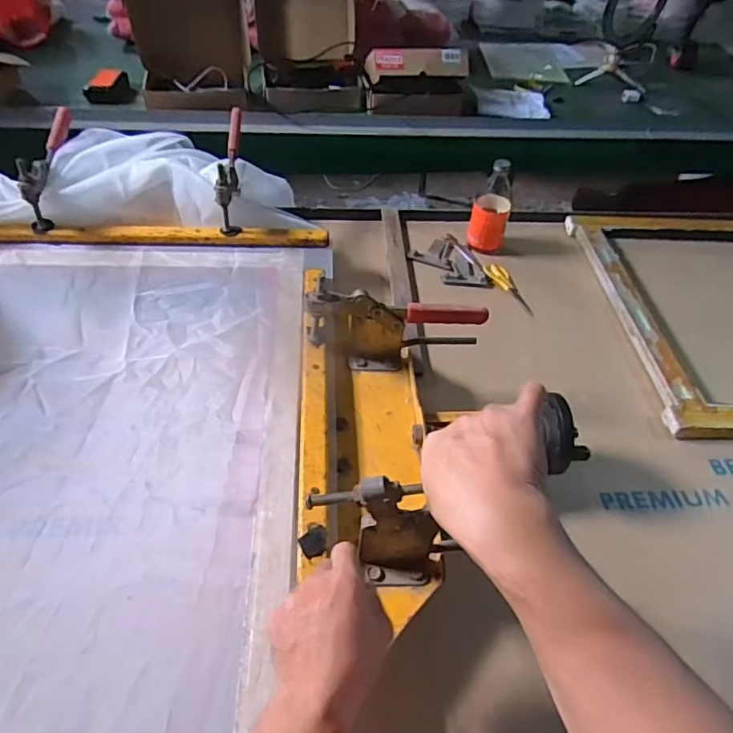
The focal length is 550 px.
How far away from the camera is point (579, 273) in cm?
99.4

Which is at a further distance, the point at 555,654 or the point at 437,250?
the point at 437,250

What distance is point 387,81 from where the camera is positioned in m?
1.498

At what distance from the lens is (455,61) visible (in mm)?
1478

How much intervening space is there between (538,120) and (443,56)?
0.316 meters

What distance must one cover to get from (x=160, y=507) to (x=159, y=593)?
0.092 meters

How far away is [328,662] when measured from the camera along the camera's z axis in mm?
381

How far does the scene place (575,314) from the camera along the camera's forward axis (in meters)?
0.923

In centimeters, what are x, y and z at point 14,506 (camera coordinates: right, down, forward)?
(-36.2, 14.4, 56.7)

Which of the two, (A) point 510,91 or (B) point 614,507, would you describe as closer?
(B) point 614,507

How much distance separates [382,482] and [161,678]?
0.808 feet

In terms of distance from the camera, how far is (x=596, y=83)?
70.20 inches

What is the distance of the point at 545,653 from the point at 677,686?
0.063m

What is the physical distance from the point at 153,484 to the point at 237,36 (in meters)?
1.366

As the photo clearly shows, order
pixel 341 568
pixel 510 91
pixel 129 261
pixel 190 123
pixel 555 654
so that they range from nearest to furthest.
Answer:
pixel 555 654 < pixel 341 568 < pixel 129 261 < pixel 190 123 < pixel 510 91

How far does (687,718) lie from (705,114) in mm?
1937

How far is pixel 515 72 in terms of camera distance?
6.168 ft

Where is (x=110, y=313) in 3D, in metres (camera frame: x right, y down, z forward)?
(-0.362, -0.074, 0.777)

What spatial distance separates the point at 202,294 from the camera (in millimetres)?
810

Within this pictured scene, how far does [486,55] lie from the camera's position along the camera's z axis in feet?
6.593

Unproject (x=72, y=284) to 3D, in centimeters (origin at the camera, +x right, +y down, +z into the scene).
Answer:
(-43.4, -12.1, 81.3)

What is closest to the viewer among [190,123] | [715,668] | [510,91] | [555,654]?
[555,654]
